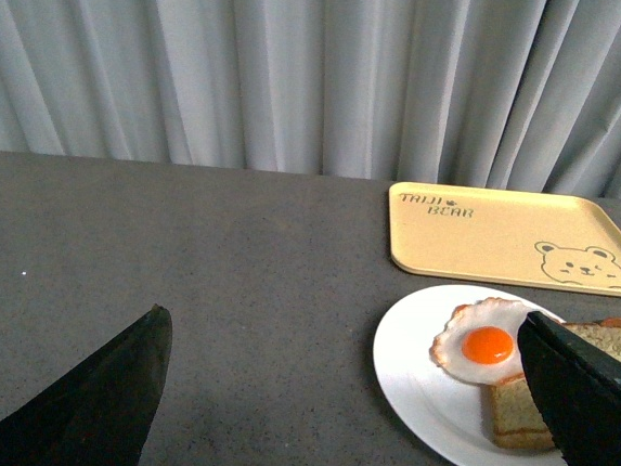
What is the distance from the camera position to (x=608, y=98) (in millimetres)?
596

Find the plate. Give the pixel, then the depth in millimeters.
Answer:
(412,389), 358 millimeters

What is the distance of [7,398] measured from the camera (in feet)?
1.15

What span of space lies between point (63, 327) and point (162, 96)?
0.39m

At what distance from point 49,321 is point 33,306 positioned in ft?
0.12

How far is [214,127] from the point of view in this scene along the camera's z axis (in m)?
0.72

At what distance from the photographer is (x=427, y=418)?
1.088 ft

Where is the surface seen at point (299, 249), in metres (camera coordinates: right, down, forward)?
(-0.014, 0.021, 0.547)

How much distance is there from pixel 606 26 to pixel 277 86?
426mm

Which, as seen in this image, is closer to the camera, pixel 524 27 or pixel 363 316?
pixel 363 316

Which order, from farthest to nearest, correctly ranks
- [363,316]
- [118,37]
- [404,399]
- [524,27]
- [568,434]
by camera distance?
[118,37]
[524,27]
[363,316]
[404,399]
[568,434]

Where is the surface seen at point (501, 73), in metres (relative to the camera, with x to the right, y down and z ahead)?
(0.260, -0.218, 0.589)

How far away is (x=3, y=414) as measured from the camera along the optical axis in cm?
33.8

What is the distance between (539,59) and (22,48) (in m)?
0.76

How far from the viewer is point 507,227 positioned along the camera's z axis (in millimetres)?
604

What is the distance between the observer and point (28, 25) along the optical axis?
0.65m

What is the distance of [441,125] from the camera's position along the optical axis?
2.105 feet

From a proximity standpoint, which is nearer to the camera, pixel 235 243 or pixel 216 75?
pixel 235 243
